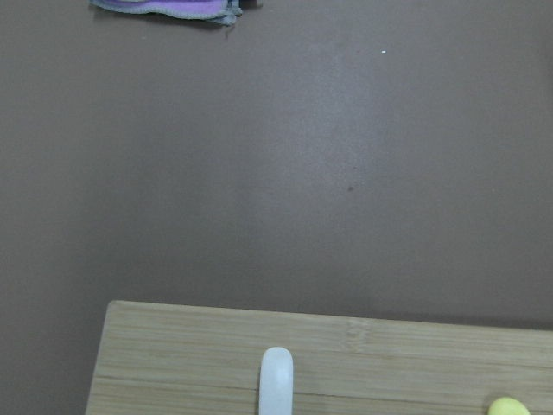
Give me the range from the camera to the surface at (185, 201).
about 27.2 cm
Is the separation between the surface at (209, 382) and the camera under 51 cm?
yes
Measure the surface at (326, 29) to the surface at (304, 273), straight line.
about 20.1 cm
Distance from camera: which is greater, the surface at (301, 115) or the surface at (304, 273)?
the surface at (301, 115)
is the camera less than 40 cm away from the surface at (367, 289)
yes
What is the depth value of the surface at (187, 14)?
about 31.9 cm
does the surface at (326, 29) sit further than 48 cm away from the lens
no
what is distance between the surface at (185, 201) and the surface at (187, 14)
about 15.7 cm
